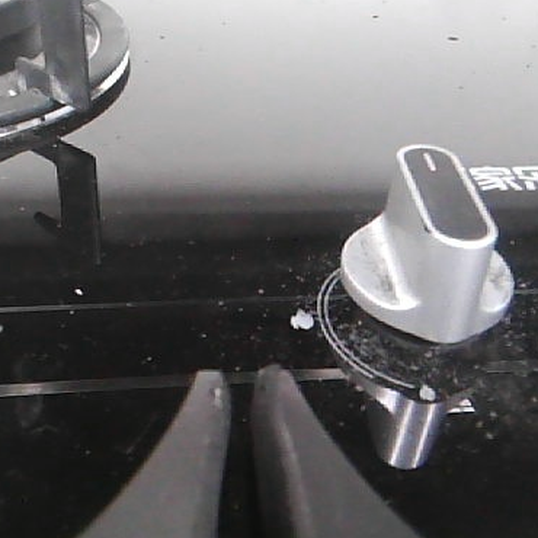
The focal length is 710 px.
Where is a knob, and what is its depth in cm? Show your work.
Location: (422, 266)
Edges: (396, 328), (476, 189)
Size in the image = sqrt((476 - 396)^2 + (328 - 189)^2) = 160 px
Physical size ≈ 4.0 cm
Distance = focal length * physical size / size in the image = 710 * 4.0 / 160 = 17.8 cm
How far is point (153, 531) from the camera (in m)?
0.07
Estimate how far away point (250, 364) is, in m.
0.18
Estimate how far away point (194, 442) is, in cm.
8.4
